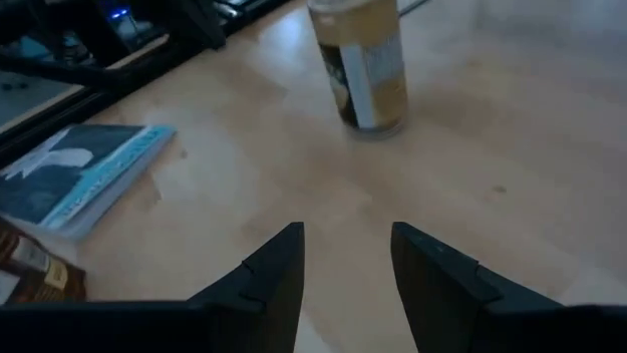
(1) how far between pixel (432, 35) and pixel (308, 248)
A. 28.4 cm
B. 7.0 cm
C. 14.1 cm
Solution: A. 28.4 cm
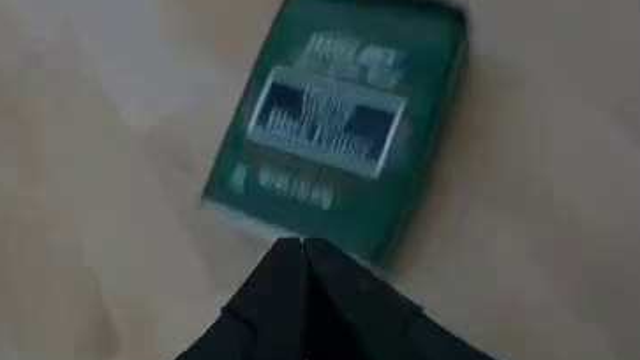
(2) how far between pixel (25, 307) and pixel (570, 22)
A. 22.0 cm
B. 11.7 cm
C. 6.2 cm
D. 3.3 cm
Solution: A. 22.0 cm
